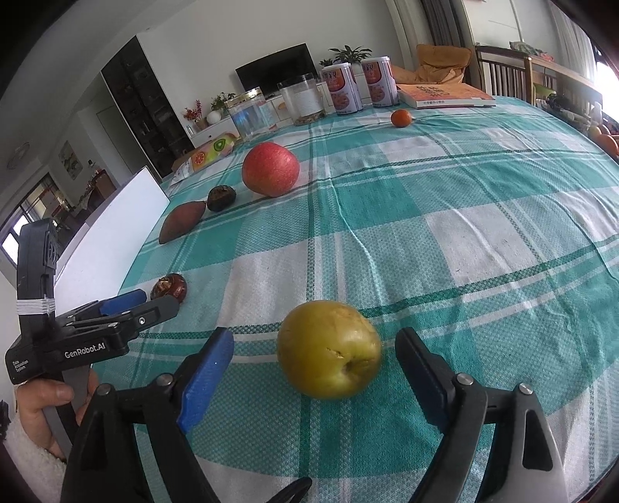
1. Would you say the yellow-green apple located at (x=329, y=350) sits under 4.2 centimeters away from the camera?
No.
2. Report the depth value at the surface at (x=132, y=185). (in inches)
12.7 inches.
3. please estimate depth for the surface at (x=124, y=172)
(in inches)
117.8 inches.
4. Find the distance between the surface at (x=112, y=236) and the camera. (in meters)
0.272 meters.
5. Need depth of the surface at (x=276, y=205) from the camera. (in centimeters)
25.5 centimeters.
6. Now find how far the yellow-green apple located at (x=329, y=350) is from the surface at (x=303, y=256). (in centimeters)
10.6 centimeters.
